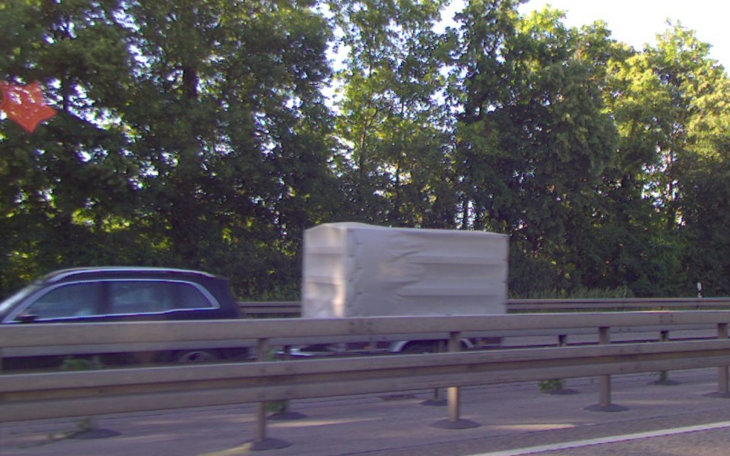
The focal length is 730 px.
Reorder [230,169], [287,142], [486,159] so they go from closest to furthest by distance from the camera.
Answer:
[230,169] → [287,142] → [486,159]

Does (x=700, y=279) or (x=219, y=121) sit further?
(x=700, y=279)

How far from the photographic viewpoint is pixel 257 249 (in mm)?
23820

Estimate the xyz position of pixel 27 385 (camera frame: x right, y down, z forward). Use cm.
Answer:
(-231, 104, 507)

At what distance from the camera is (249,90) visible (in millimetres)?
21742

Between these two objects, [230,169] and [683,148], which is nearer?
[230,169]

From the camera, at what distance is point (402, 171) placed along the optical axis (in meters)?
31.0

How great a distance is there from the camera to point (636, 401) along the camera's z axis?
26.8 ft

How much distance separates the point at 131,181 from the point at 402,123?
11.8 m

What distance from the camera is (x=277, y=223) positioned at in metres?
23.8

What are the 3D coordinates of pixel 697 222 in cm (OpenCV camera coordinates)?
(1555, -24, 3362)

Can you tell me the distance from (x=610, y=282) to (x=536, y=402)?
26.0 metres

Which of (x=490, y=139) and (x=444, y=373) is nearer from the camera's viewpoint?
(x=444, y=373)

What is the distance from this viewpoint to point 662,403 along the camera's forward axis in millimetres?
7723

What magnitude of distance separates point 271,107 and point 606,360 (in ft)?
57.2

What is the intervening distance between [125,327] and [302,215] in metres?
18.8

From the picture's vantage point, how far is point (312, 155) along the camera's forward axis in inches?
923

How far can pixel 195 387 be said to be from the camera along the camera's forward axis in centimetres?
568

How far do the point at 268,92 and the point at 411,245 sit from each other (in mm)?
11294

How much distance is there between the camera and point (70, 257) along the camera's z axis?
824 inches

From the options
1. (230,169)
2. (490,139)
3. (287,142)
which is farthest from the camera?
(490,139)

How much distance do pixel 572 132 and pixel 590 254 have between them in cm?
559

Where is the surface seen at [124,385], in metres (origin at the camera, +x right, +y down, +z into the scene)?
(-1.78, 1.12, 5.44)
